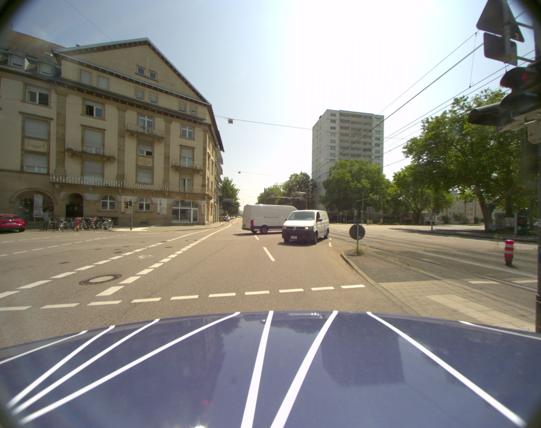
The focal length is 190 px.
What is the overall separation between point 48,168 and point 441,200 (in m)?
85.0

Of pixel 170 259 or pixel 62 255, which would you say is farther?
pixel 62 255

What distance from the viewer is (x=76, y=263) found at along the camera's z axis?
6.91 metres

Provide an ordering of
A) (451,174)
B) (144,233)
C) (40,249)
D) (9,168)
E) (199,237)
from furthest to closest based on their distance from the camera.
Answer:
(451,174) → (9,168) → (144,233) → (199,237) → (40,249)

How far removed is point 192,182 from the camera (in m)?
28.0

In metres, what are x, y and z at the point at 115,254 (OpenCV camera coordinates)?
(-6.81, 1.69, 8.32)

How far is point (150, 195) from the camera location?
25.1 m

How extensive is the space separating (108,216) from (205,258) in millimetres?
22816

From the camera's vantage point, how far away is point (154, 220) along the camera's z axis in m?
25.4

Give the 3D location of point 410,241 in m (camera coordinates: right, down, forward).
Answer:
(10.22, 1.87, 14.02)

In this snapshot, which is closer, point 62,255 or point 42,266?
point 42,266

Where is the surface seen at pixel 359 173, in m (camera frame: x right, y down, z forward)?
(27.01, -13.03, 58.50)

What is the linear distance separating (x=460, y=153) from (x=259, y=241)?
3150 centimetres

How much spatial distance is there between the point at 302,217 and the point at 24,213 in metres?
29.9

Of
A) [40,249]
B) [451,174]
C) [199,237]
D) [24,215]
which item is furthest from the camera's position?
[451,174]

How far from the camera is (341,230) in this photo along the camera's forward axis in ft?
80.6

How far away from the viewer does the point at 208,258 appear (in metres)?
7.60

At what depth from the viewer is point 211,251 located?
9114 millimetres

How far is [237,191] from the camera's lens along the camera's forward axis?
2350 inches

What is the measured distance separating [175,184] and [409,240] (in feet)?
91.3

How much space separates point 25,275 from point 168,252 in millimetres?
3965

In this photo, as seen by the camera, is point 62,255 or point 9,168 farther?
point 9,168

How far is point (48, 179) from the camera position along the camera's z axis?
66.0 feet
